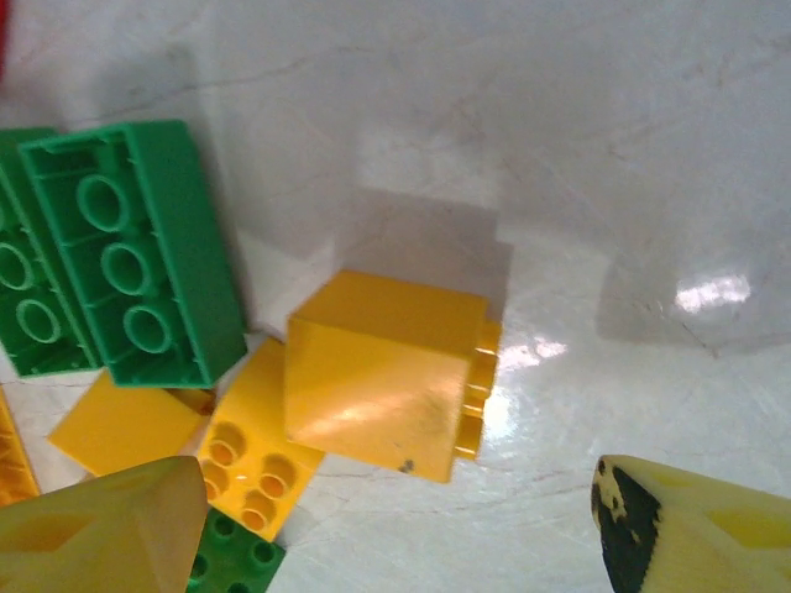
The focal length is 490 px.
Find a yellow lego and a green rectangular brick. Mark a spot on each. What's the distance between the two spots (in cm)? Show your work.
Yellow lego: pixel (391, 358), depth ≈ 9.5 cm
Green rectangular brick: pixel (121, 194), depth ≈ 10.9 cm
Gap in the image plane ≈ 7.0 cm
Depth gap = 10.9 − 9.5 = 1.4 cm
Total distance = √(gap in the image plane² + depth gap²) = √(7.0² + 1.4²) = 7.1 cm
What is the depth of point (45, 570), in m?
0.06
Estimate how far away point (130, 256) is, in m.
0.12
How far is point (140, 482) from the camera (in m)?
0.08
